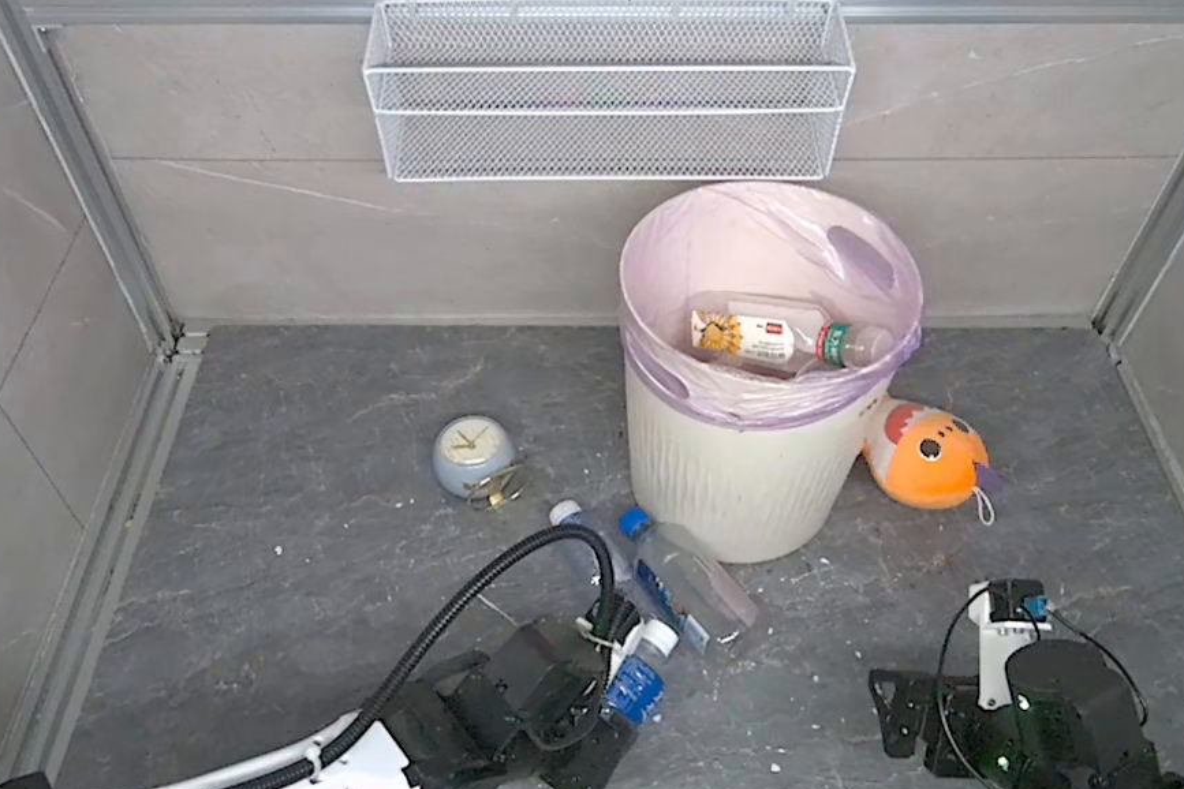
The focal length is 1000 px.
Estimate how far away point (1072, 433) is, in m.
1.132
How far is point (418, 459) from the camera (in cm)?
109.9
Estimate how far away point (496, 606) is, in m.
0.987
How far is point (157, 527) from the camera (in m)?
1.057
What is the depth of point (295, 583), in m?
1.004
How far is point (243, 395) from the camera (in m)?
1.163
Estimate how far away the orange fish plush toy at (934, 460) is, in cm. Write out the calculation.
Physical size ≈ 10.0 cm
Endpoints: (921, 508), (948, 413)
Size in the image = sqrt((948 - 921)^2 + (508 - 413)^2) = 99 px
Depth = focal length * physical size / size in the image = 1000 * 10.0 / 99 = 101.0 cm
